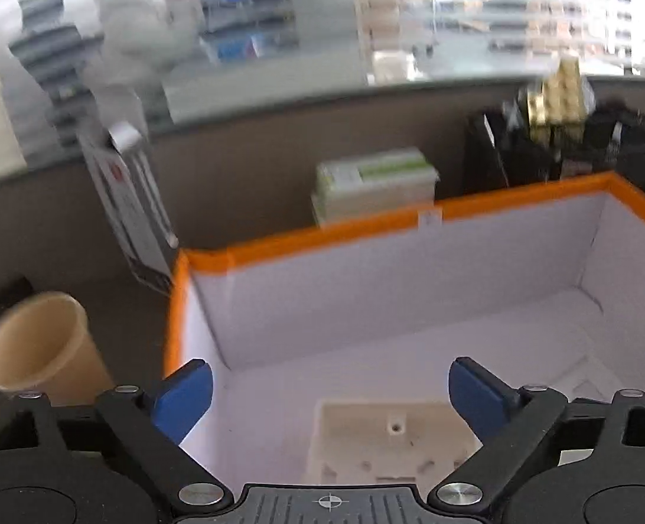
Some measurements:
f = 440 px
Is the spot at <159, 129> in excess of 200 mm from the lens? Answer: Yes.
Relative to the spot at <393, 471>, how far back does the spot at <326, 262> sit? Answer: The depth gap between the spot at <393, 471> and the farther spot at <326, 262> is 33 mm.
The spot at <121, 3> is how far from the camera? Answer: From where the picture was taken, the spot at <121, 3> is about 268 mm away.
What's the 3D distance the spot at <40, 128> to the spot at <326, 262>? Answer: Measured in 3D, the distance from the spot at <40, 128> to the spot at <326, 262> is 278 mm.
